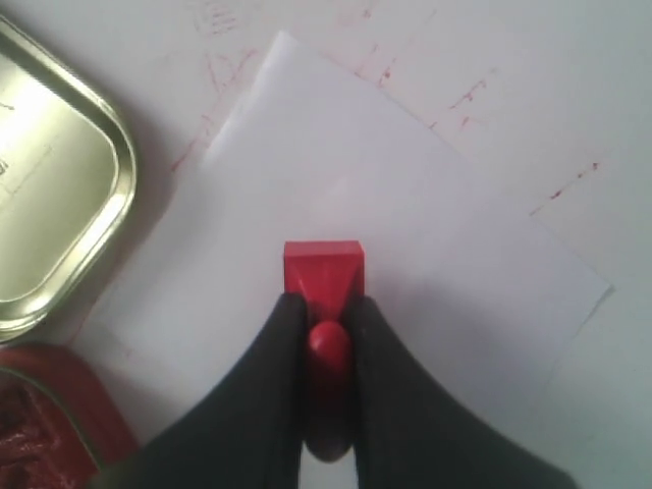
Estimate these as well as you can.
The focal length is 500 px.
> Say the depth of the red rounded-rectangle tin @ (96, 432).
14.8cm
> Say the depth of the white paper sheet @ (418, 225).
15.6cm
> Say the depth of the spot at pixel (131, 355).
15.4cm
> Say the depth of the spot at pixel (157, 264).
15.3cm
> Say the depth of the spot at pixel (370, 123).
15.4cm
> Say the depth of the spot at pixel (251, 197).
15.4cm
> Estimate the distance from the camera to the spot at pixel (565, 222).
15.8cm
